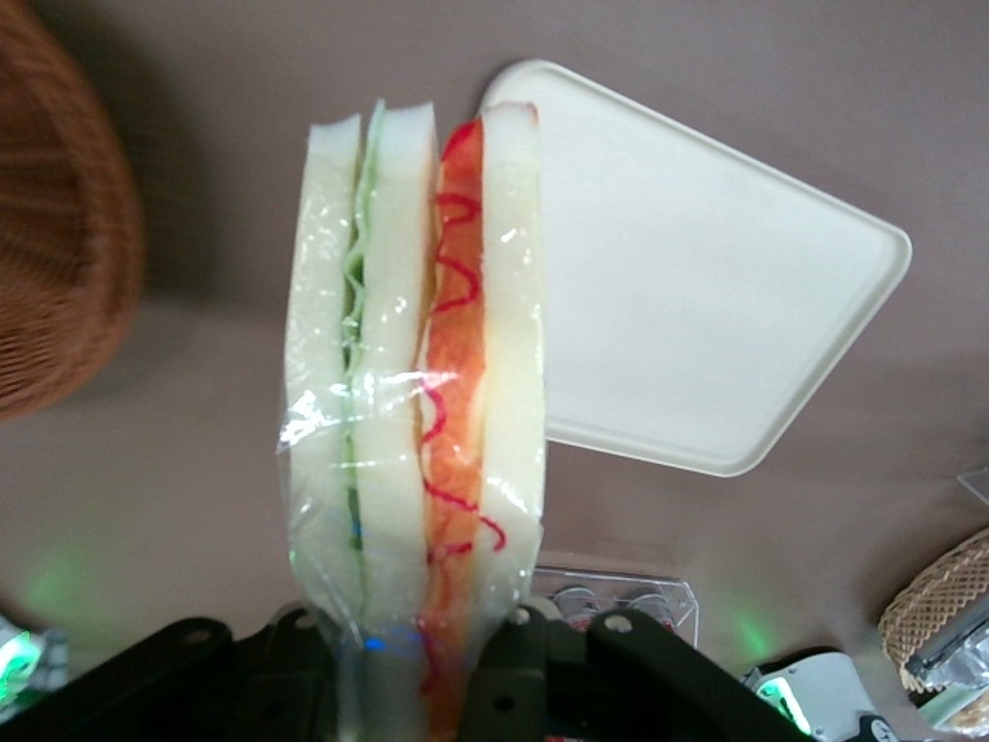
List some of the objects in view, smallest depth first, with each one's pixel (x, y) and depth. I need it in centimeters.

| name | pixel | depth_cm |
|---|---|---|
| brown wicker basket | [71, 234] | 35.6 |
| white tray | [700, 292] | 47.7 |
| clear plastic container | [580, 595] | 66.6 |
| beige woven basket | [960, 577] | 74.7 |

